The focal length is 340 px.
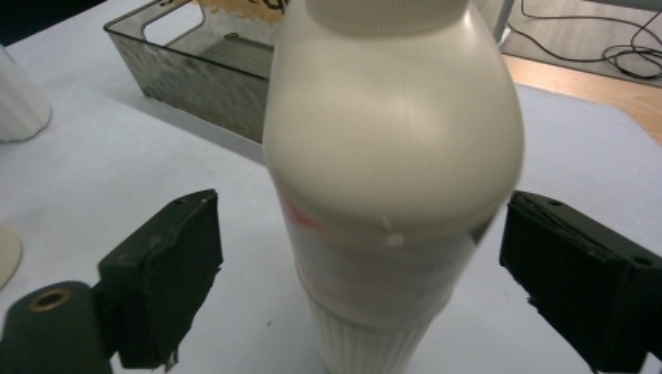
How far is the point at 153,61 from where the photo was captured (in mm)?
306

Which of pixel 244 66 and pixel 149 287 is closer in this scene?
pixel 149 287

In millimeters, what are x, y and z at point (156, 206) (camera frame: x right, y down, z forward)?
(-140, 16, 274)

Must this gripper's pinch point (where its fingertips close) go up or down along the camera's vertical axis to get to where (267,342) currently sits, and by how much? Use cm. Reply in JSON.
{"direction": "down", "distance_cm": 8.8}

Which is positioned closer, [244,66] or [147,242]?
[147,242]

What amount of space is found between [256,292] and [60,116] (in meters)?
0.307

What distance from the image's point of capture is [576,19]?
1.694m

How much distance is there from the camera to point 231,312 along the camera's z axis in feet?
0.711

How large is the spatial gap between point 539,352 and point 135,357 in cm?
21.3

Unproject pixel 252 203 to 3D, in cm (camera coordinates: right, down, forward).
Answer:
(-6.2, 1.3, 27.0)

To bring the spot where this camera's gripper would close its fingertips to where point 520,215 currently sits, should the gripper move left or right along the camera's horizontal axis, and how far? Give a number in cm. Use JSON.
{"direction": "right", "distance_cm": 4.0}

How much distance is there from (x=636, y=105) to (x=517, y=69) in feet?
0.397

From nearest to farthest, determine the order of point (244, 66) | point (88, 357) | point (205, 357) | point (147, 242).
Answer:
point (88, 357), point (147, 242), point (205, 357), point (244, 66)

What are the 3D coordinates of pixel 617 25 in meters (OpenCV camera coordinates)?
(1.394, -0.783, 1.639)

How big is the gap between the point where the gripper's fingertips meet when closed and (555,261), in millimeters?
56

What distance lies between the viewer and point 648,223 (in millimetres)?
243

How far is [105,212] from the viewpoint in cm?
27.2

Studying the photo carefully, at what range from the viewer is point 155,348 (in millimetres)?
66

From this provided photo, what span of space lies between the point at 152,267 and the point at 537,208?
90 millimetres

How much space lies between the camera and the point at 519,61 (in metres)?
0.415

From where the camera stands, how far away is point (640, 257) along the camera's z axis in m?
0.064

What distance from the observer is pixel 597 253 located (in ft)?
0.222

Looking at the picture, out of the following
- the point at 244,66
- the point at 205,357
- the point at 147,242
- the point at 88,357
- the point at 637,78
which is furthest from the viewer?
the point at 637,78

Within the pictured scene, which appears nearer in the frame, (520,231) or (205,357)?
(520,231)

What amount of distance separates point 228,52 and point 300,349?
35.9 centimetres

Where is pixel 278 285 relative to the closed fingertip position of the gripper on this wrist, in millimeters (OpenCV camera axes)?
(-43, 60, 114)

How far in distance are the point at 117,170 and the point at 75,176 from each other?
3.7cm
